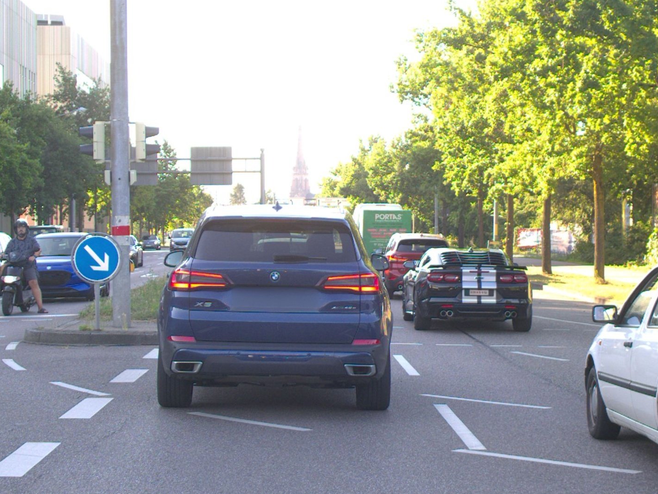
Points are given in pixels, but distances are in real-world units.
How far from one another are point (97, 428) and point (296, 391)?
61.5 inches

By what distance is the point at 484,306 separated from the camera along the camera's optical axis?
963 inches

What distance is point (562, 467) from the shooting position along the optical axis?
10549mm

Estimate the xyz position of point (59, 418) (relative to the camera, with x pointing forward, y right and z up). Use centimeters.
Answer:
(1282, -218, -137)

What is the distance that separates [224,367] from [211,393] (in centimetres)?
91

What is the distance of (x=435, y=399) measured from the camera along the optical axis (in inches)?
585

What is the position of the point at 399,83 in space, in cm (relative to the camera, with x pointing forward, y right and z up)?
(6728, 297, 687)

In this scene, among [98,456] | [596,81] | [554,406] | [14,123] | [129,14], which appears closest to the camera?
[98,456]

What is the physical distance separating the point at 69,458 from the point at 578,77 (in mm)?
27424

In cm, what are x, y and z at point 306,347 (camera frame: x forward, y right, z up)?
(1224, -17, -77)

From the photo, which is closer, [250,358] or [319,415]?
[250,358]

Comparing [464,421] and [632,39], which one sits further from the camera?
[632,39]

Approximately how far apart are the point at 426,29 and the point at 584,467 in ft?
121

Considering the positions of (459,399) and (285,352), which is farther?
(459,399)

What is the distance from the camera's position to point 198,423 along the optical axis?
41.9ft

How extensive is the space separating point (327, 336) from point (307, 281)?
0.45m

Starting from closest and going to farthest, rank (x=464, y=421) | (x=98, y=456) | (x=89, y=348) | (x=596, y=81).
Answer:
(x=98, y=456) → (x=464, y=421) → (x=89, y=348) → (x=596, y=81)

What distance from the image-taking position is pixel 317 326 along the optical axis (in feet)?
40.2

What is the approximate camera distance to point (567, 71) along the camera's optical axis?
118 ft

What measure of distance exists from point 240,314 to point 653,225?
64.9 meters

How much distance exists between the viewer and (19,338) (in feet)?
72.7

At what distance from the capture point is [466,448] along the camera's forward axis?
11435 millimetres

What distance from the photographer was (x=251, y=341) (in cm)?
1226
